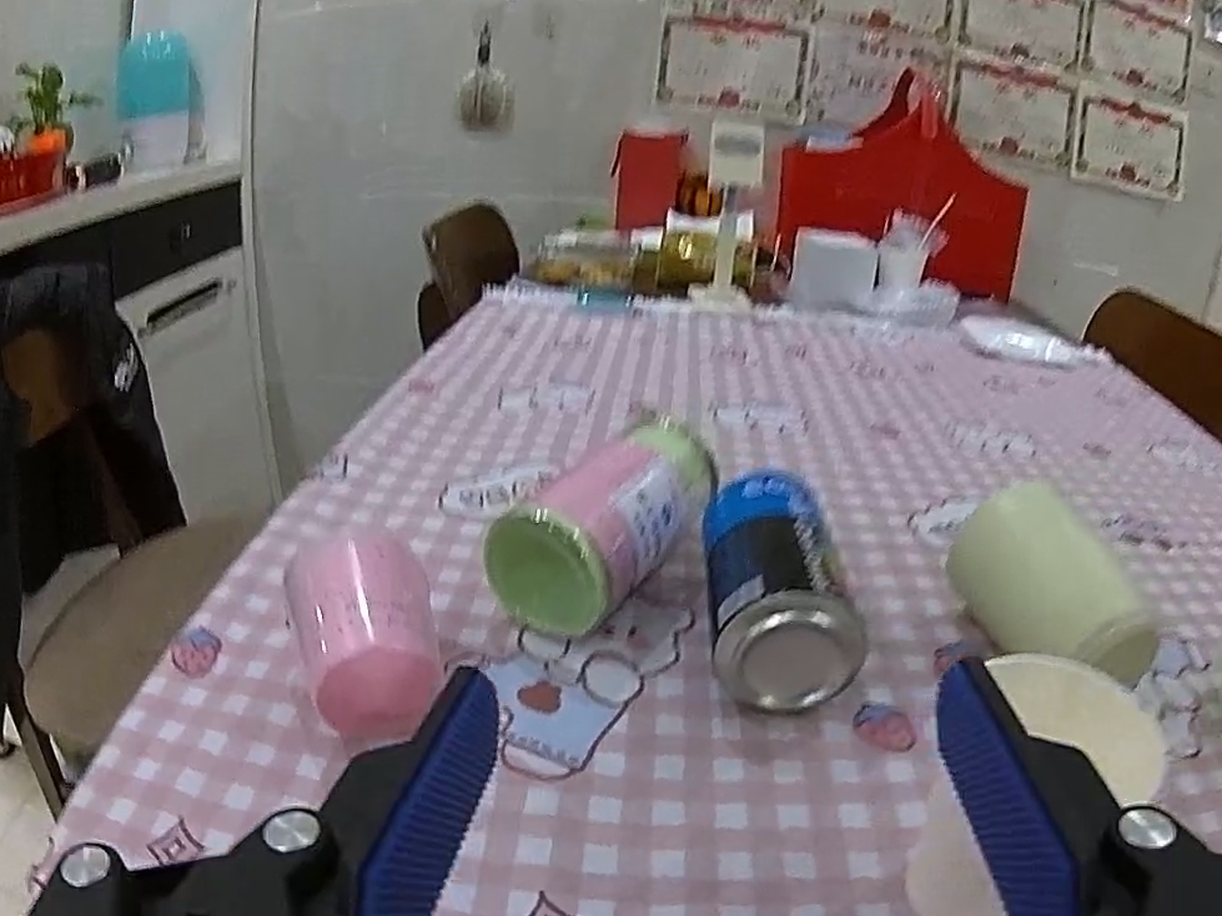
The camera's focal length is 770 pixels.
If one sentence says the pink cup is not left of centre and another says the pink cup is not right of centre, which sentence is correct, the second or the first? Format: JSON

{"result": "the second"}

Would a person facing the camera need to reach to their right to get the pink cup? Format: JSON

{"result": "yes"}

